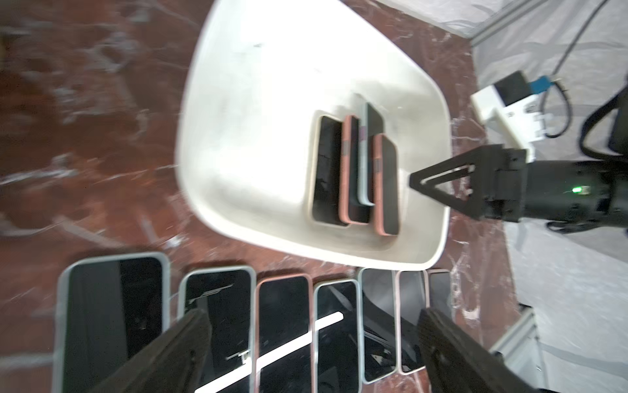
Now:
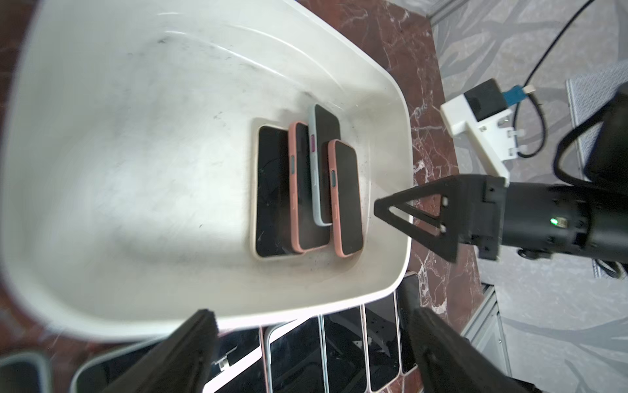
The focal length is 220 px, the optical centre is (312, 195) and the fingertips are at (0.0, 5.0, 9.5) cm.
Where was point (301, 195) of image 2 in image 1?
[350, 175]
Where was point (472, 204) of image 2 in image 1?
[496, 172]
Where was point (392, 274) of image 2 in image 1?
[426, 254]
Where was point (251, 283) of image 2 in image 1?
[303, 240]
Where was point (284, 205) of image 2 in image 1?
[336, 184]
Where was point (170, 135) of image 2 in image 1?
[256, 114]
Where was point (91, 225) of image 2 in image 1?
[203, 169]
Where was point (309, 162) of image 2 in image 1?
[358, 149]
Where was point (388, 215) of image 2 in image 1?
[421, 186]
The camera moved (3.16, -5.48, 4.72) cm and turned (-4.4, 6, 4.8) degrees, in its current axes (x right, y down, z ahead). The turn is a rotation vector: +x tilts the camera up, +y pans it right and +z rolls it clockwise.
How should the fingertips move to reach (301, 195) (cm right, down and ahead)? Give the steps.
Match in image 1: (350, 175)
Lens distortion: small
Without the rotation = (350, 175) rotated by (4.4, -6, -4.8) degrees = (324, 156)
Shift in y = 156 - 195 = -39 px
Pixels from centre = 156 - 195 = -39 px
Depth = (focal length · move down - pixels from centre · move ahead) / shift = (220 · (-5.48) - (-39) · 4.72) / (-39) = (-1205.6 - (-184.08)) / (-39) = -1021.52 / (-39) = 26.2 cm
Right of the camera = (x - centre x) · depth / focal length = (301 - 312) · 26.2 / 220 = -1.3 cm
Down from the camera = (y - centre y) · depth / focal length = (195 - 195) · 26.2 / 220 = 0.0 cm
Offset = (right, down, depth) - fingertips = (-1.3, 0.0, 26.2) - (0.0, 5.0, 9.5) = (-1.3, -5.0, 16.7) cm
Would the fingertips close on that exact spot? no
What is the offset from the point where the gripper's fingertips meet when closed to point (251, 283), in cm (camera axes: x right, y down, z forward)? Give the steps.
Match in image 1: (303, 240)
Lens distortion: small
Without the rotation = (303, 240) rotated by (4.4, -6, -4.8) degrees = (283, 225)
Shift in y = 225 - 283 = -58 px
Pixels from centre = 225 - 195 = 30 px
Depth = (focal length · move down - pixels from centre · move ahead) / shift = (220 · (-5.48) - 30 · 4.72) / (-58) = (-1205.6 - 141.6) / (-58) = -1347.2 / (-58) = 23.2 cm
Right of the camera ≈ -6.5 cm
Down from the camera ≈ 8.7 cm
Offset = (right, down, depth) - fingertips = (-6.5, 8.7, 23.2) - (0.0, 5.0, 9.5) = (-6.5, 3.7, 13.7) cm
Would the fingertips close on that exact spot? no
